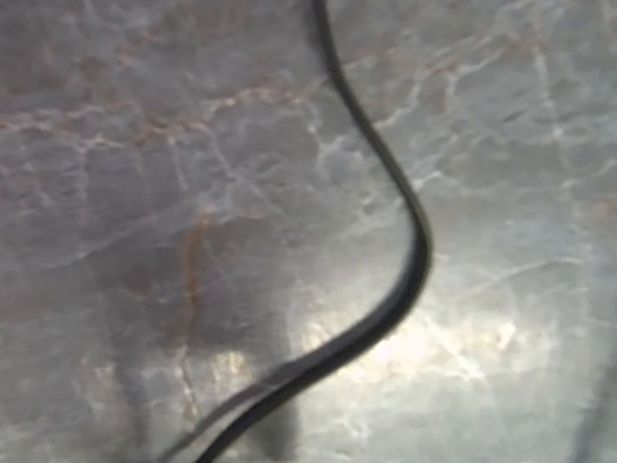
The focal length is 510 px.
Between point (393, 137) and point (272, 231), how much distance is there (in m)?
0.023

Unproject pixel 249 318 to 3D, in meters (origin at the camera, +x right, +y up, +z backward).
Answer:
(-0.011, -0.014, -0.091)

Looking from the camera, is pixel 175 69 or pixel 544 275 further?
pixel 544 275

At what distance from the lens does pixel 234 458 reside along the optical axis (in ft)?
0.337

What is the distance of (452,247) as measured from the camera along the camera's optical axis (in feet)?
0.303

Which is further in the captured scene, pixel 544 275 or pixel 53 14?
pixel 544 275

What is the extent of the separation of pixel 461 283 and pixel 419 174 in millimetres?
21

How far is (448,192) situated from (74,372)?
0.232 feet

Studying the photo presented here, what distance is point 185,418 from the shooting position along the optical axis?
9.7cm

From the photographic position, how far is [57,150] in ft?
0.239

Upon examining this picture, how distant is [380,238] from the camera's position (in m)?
0.089

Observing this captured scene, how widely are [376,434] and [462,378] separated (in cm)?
1.9

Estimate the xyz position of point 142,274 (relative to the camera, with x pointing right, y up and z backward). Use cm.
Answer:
(-2.8, -0.7, -8.3)

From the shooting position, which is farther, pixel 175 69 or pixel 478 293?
pixel 478 293

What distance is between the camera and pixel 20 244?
0.077 metres

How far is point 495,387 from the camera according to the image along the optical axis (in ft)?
0.349

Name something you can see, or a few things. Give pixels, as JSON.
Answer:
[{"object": "thin black cord", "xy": [421, 250]}]

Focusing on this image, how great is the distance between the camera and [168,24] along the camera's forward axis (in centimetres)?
6.9
